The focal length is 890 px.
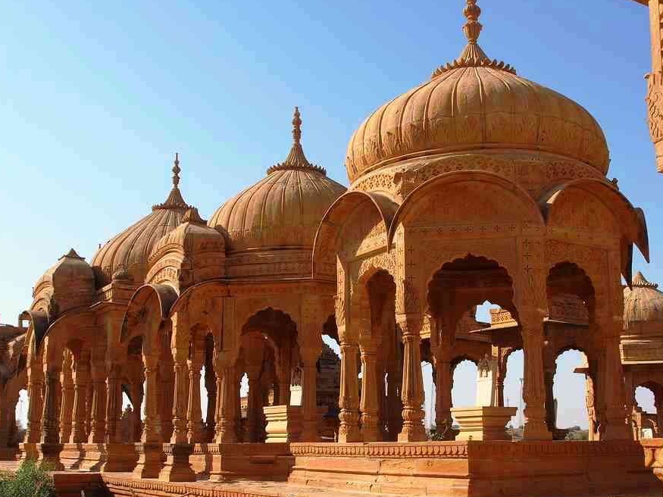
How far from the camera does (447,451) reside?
33.1 ft

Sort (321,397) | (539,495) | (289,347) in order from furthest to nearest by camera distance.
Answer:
(321,397) > (289,347) > (539,495)

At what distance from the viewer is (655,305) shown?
23.0 meters

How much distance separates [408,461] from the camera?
10.7m

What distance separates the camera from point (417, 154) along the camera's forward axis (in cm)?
1350

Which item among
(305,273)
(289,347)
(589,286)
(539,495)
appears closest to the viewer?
(539,495)

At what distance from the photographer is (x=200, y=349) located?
18373 mm

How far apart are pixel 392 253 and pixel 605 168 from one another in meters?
4.01

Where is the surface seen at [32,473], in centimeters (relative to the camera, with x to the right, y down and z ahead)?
(-533, 402, 1576)

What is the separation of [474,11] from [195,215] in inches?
286

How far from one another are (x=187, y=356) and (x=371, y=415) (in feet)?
19.6

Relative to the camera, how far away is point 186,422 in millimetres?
17784

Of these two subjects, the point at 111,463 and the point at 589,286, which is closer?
the point at 589,286

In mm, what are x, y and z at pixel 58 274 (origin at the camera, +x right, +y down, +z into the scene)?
(-7031, 697, 23193)

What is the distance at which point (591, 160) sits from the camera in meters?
13.8

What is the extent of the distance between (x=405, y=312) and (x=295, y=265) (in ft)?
18.7

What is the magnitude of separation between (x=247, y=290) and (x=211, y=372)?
6.46m

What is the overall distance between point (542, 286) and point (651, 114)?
20.1 ft

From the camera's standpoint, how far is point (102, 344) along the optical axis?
2269 cm

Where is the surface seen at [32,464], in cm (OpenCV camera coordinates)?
(-584, 423, 1727)

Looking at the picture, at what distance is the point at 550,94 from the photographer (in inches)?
542

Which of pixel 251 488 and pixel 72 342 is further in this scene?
pixel 72 342

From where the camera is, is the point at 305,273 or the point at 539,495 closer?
the point at 539,495
